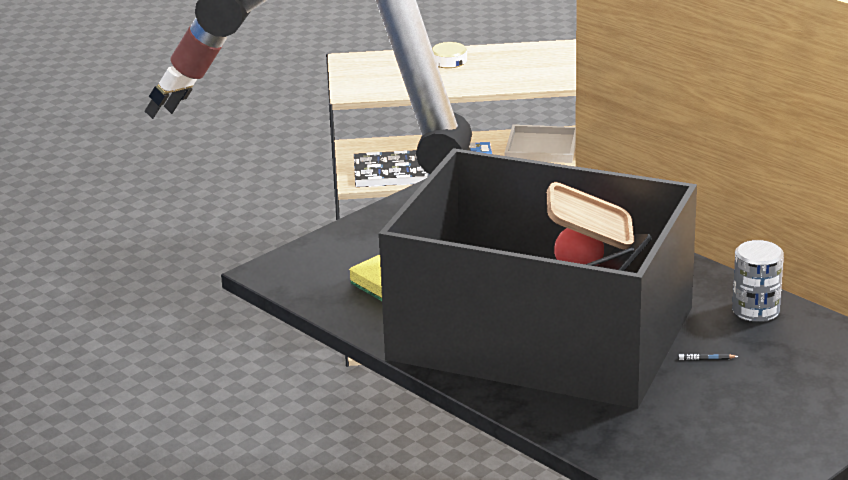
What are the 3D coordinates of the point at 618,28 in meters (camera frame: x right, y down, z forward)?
(0.365, -0.397, 3.406)

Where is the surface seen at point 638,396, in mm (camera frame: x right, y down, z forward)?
(310, 226, 2625)

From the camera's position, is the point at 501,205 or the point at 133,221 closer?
the point at 501,205

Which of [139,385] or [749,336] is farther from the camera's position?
[139,385]

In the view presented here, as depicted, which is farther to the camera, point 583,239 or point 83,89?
point 83,89

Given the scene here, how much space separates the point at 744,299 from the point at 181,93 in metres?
1.061

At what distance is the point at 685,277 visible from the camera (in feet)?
9.175

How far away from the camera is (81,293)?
484.8cm

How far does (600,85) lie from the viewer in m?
3.496

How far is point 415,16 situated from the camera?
3.005 meters

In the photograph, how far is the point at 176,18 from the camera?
6561 mm

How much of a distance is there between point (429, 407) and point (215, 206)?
123.2cm

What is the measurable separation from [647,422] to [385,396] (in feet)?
5.950

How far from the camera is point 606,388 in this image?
2.639 metres

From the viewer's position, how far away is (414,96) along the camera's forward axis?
3.060 metres

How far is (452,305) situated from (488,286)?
72 mm

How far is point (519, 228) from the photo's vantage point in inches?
114.96
